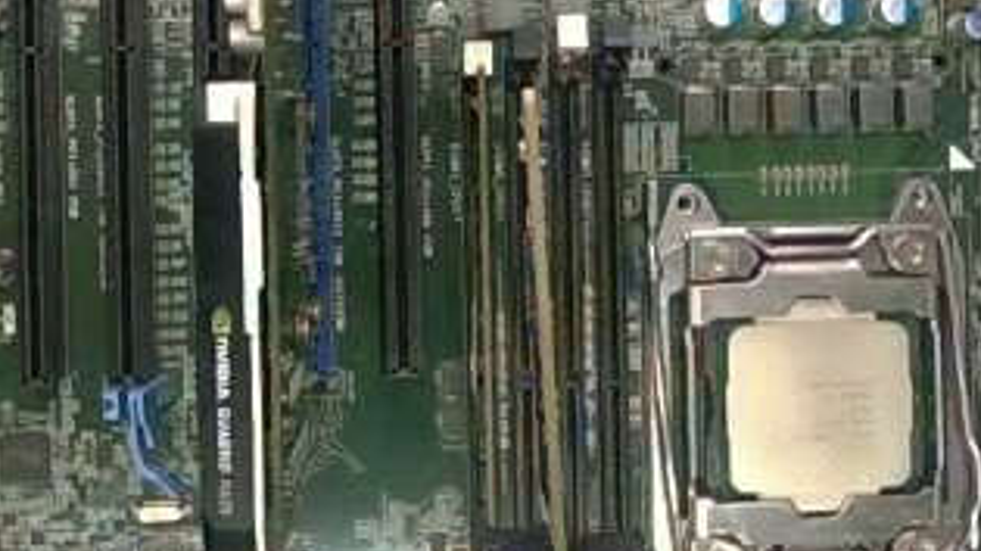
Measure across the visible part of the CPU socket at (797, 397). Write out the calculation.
Physical size ≈ 7.6 cm
Opposite edges: (650, 404), (968, 391)
Size in pixels = sqrt((968 - 650)^2 + (404 - 391)^2) = 318 px
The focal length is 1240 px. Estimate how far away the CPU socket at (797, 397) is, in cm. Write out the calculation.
Depth = focal length * physical size / size in pixels = 1240 * 7.6 / 318 = 29.6 cm
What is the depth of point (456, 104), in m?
0.288
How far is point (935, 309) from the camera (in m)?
0.289
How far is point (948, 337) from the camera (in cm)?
29.1
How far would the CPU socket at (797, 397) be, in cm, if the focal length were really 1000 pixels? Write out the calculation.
Depth = focal length * physical size / size in pixels = 1000 * 7.6 / 318 = 23.9 cm
